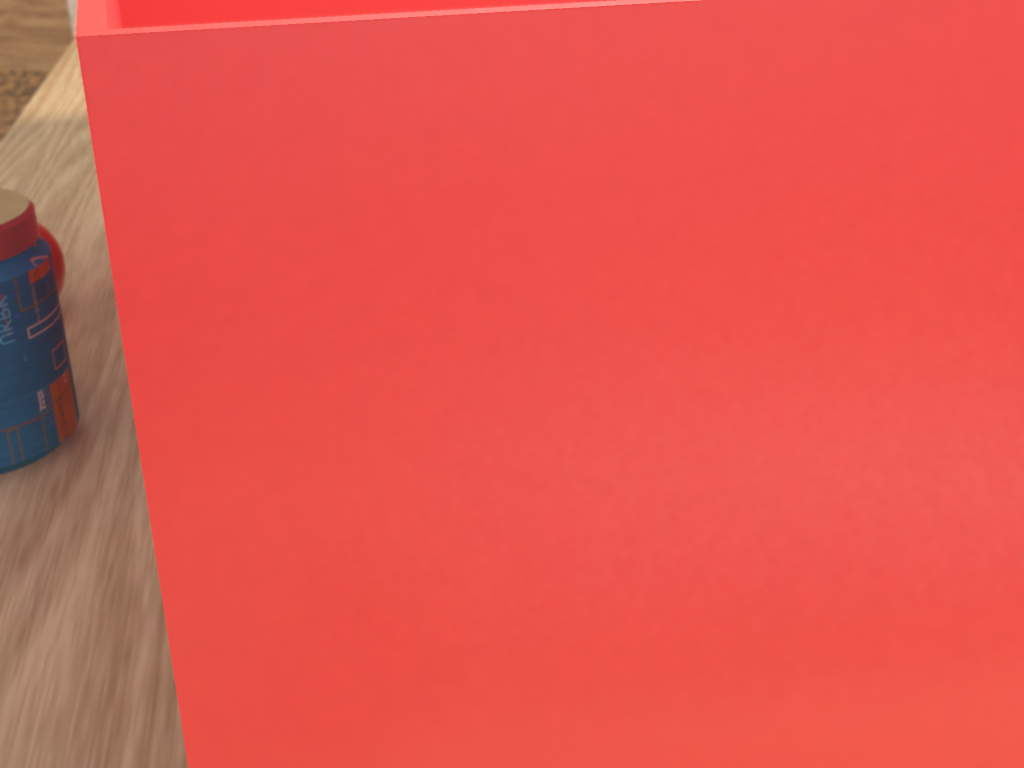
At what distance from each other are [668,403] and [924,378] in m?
0.06

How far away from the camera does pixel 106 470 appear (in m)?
0.52

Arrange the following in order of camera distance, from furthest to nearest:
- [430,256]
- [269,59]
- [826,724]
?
[826,724] → [430,256] → [269,59]

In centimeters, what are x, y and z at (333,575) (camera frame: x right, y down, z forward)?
(-3.6, 3.8, 25.4)

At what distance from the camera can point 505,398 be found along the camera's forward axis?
248 millimetres

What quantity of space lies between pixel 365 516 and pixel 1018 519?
159 millimetres

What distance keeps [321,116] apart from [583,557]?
0.11m

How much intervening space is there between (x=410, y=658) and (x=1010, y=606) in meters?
0.15

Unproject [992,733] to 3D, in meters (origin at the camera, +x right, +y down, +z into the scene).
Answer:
(0.127, 0.092, 0.334)

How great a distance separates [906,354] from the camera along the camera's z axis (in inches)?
10.71

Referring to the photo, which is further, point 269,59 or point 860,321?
point 860,321

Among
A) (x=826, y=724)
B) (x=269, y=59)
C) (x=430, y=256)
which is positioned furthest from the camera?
(x=826, y=724)

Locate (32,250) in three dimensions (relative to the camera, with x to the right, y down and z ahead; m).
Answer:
(-0.190, -0.053, 0.502)

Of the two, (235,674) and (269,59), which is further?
(235,674)

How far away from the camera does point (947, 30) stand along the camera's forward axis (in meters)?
0.24

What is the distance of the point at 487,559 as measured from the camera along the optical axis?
0.26m

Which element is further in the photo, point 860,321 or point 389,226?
point 860,321

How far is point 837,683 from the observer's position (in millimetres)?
309

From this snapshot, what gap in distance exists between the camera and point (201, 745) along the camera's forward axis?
0.860ft

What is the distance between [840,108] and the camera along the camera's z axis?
0.795 feet

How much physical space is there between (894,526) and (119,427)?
0.37 metres

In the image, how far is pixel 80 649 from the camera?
1.353 ft

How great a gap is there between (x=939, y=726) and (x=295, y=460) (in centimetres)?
18.9
